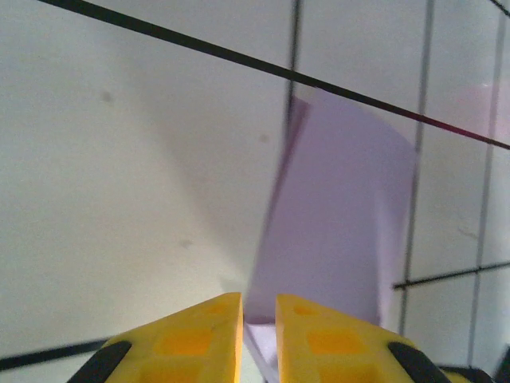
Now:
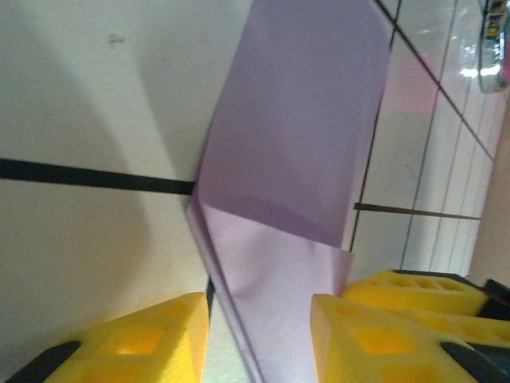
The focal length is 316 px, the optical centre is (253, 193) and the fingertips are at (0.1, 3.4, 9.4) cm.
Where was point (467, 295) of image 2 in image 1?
out of view
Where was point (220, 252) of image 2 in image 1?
[268, 360]
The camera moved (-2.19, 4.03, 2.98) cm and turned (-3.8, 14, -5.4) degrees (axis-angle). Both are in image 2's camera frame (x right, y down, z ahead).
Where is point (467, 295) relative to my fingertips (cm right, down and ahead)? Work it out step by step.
In image 1: out of view, so can't triangulate
Depth by eye ~ 13.9 cm
Right of the camera = (x - centre x) * depth / focal length = (467 - 253) * 13.9 / 316 = 9.4 cm
Down from the camera = (y - centre y) * depth / focal length = (295 - 193) * 13.9 / 316 = 4.5 cm
Offset = (right, down, depth) - fingertips = (9.4, 4.5, 13.9) - (0.1, 3.4, 9.4) = (9.3, 1.1, 4.5) cm
Is that point where the fingertips would close? no
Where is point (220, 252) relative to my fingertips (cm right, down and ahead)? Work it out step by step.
In image 1: (268, 360)
Lens distortion: small
With the camera's turn undone = (268, 360) rotated by (3.8, -14, 5.4) degrees = (176, 335)
Parallax in y = 335 - 252 = 83 px
Pixels from centre = 335 - 193 = 142 px
Depth = (focal length * move down - pixels from centre * move ahead) / parallax = (316 * 4.03 - 142 * 2.98) / 83 = (1273.48 - 423.16) / 83 = 850.32 / 83 = 10.2 cm
Right of the camera = (x - centre x) * depth / focal length = (220 - 253) * 10.2 / 316 = -1.1 cm
Down from the camera = (y - centre y) * depth / focal length = (252 - 193) * 10.2 / 316 = 1.9 cm
Offset = (right, down, depth) - fingertips = (-1.1, 1.9, 10.2) - (0.1, 3.4, 9.4) = (-1.2, -1.5, 0.8) cm
Is that point where the fingertips would close? maybe
